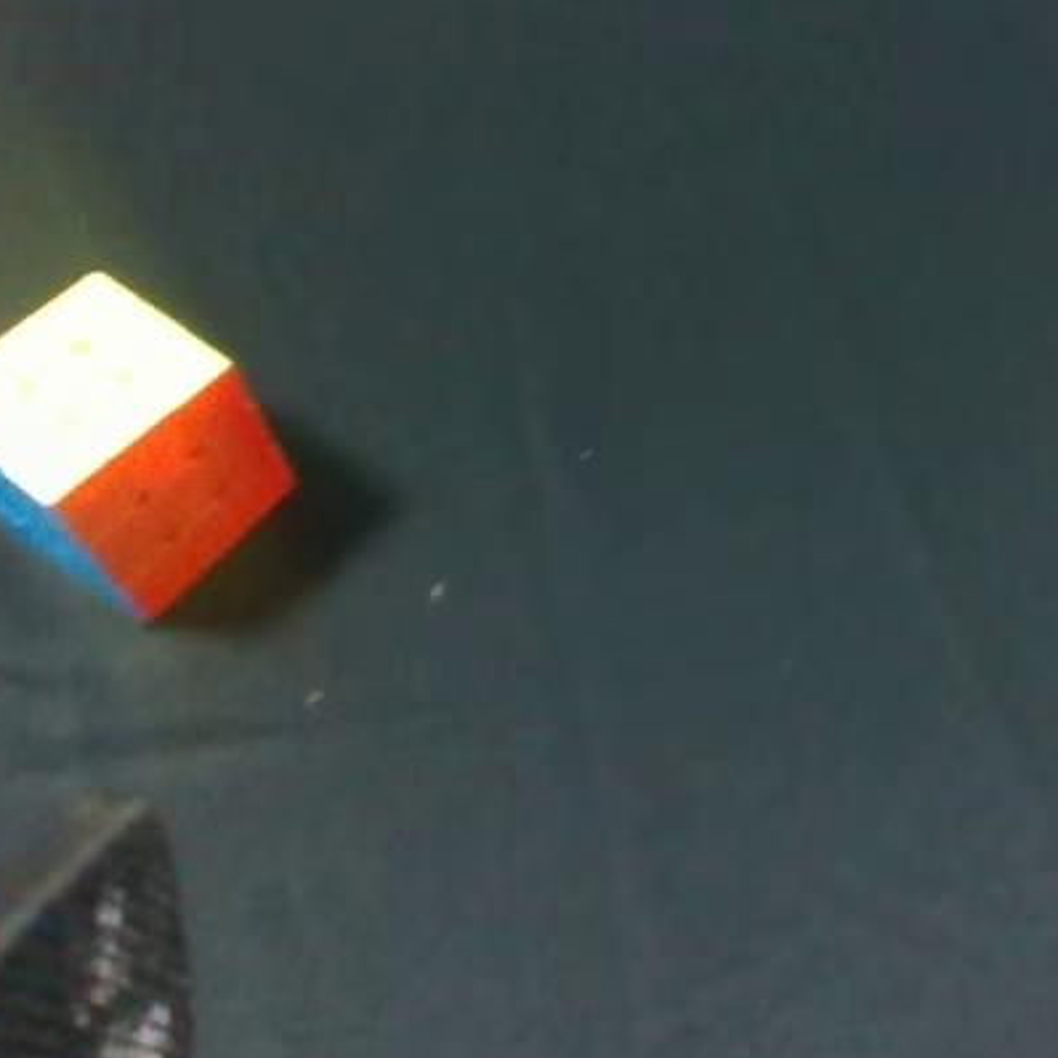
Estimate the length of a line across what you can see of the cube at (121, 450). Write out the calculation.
True size ≈ 7.9 cm
Edge pixels: (11, 331), (220, 557)
Apparent size = √((220 − 11)² + (557 − 331)²) = 308 px
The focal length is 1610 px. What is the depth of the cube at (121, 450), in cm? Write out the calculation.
Distance = focal length × true size / apparent size = 1610 × 7.9 / 308 = 41.3 cm
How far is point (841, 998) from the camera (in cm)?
36.7
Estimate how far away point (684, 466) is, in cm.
46.3
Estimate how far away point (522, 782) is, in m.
0.403
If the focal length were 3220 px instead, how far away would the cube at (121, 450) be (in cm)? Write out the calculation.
Distance = focal length × true size / apparent size = 3220 × 7.9 / 308 = 82.6 cm
